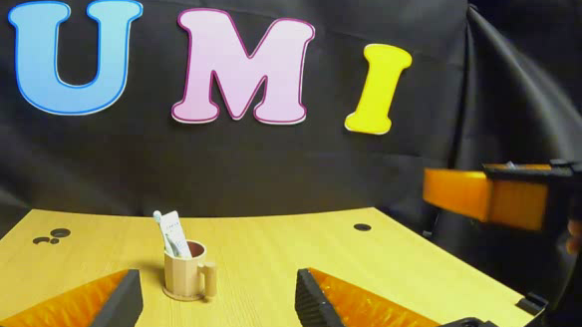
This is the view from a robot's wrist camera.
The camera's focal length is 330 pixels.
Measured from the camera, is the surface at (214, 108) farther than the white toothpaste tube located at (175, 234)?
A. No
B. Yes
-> B
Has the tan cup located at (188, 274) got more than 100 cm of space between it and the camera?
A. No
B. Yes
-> A
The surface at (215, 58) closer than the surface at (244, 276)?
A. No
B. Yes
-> A
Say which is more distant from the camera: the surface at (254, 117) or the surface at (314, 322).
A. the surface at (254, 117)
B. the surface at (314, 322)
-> A
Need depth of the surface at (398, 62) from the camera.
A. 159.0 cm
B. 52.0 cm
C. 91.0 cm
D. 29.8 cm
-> C
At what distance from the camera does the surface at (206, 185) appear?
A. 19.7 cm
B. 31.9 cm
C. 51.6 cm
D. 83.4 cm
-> D
